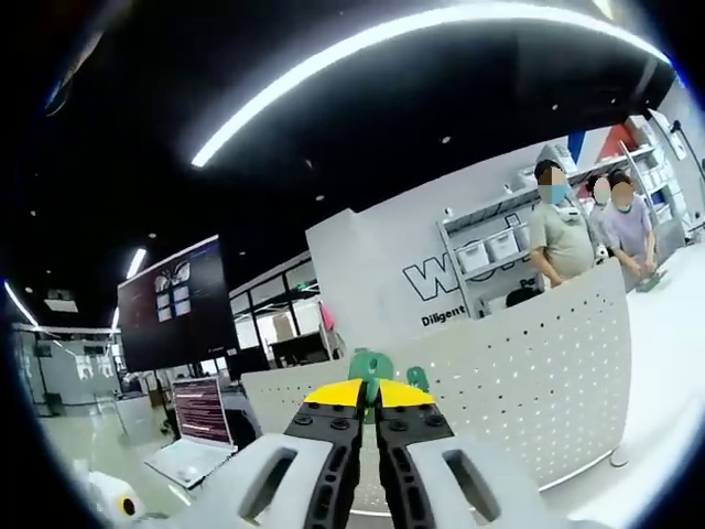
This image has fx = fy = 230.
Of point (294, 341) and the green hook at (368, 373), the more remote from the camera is point (294, 341).
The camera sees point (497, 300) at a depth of 2.32 meters.
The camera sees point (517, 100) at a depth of 1.75 meters.
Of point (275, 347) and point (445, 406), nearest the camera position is point (445, 406).
